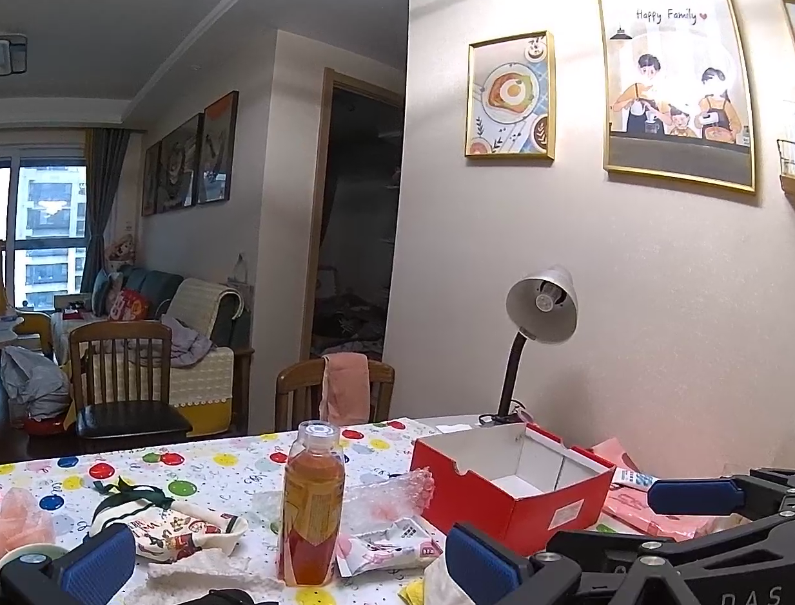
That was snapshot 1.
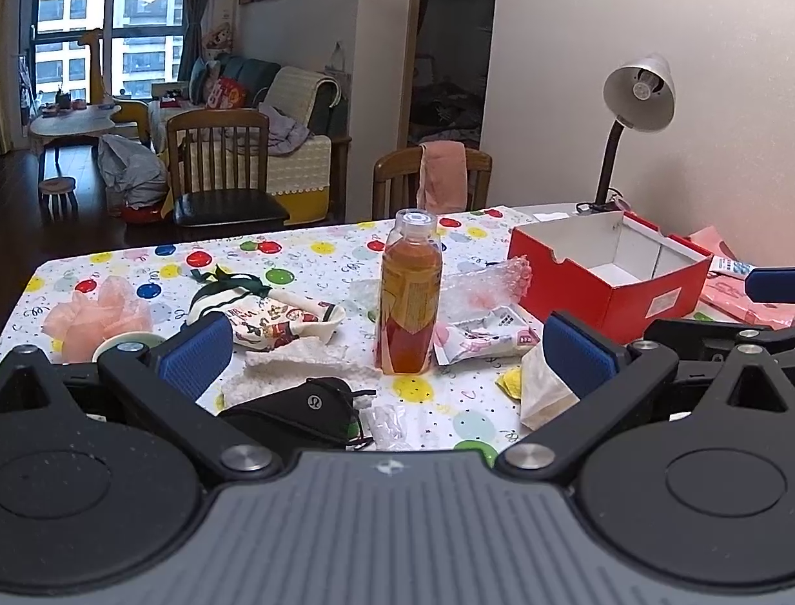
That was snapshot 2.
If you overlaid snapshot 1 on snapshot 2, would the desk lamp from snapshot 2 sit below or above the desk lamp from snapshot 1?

above

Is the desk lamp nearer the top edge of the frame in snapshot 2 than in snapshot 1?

yes

